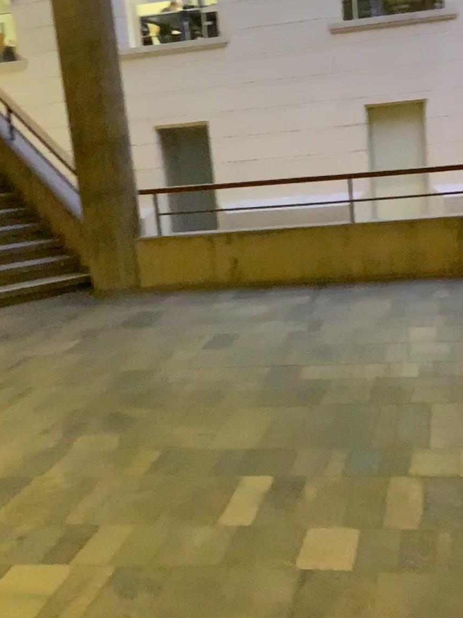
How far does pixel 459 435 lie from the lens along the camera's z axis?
12.6ft

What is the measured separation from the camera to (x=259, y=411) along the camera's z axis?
4.43 metres

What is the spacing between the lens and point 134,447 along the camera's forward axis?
4.12m

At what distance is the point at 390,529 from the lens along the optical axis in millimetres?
3062

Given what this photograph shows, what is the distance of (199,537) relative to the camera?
3.16m

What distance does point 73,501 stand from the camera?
11.8 feet

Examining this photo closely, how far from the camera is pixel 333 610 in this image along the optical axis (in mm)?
2597

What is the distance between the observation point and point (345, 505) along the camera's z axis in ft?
10.8

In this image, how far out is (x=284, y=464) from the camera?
3749mm
